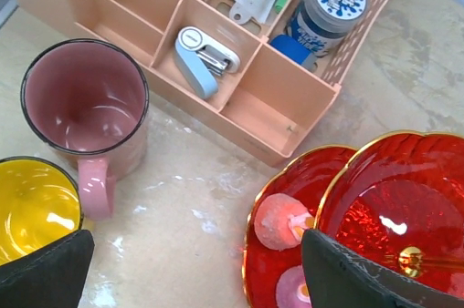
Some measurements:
Input: Which way does the pink mug at pixel <84, 90> travel if it's shoved outward, away from the photo's middle, right or left?
Output: left
Input: Knock the pink mug at pixel <84, 90> into the stapler at pixel <204, 58>: which way does the stapler at pixel <204, 58> go on camera, left or right?
Output: right
Input: Scanning the photo from the right edge inward, does the stapler at pixel <204, 58> show up earlier than the yellow mug at pixel <19, 204>?
Output: yes
